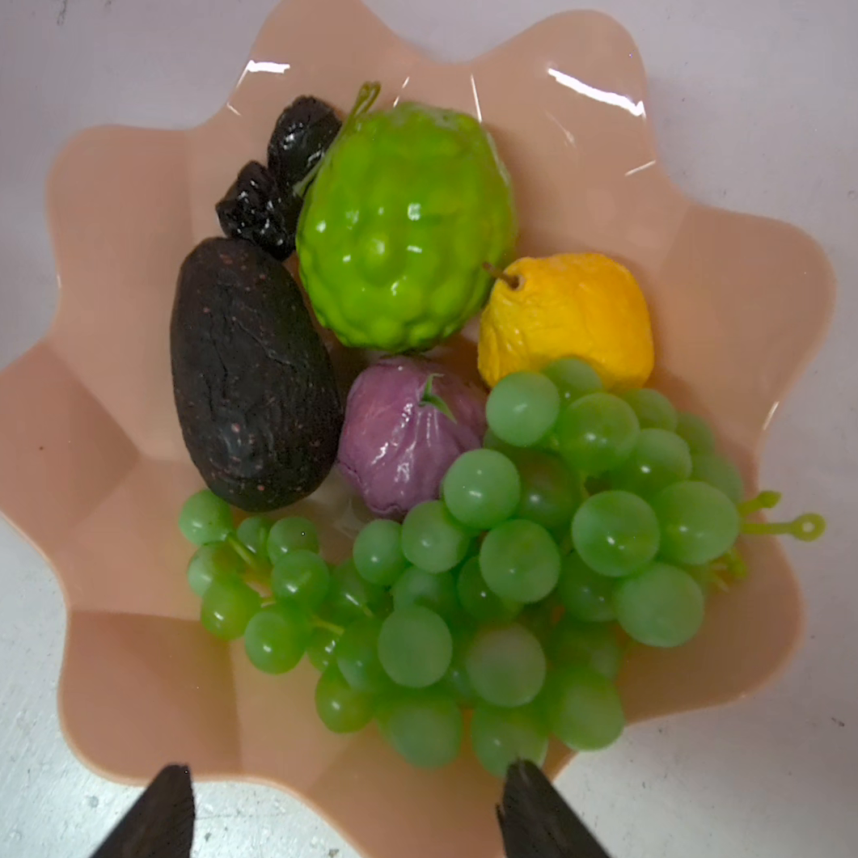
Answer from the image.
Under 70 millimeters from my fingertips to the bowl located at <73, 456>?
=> no
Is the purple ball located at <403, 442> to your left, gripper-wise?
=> no
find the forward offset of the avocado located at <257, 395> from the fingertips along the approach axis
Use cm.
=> 9.8 centimeters
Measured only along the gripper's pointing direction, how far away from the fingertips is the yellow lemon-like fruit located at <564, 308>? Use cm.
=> 9.2 centimeters
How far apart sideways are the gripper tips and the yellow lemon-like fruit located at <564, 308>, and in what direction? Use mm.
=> right: 62 millimeters
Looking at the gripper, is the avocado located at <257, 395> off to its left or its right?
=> left
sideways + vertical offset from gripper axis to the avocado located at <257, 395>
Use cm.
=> left: 2.6 centimeters and up: 3.5 centimeters
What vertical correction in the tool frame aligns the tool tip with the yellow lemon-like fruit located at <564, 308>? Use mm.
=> up: 60 millimeters
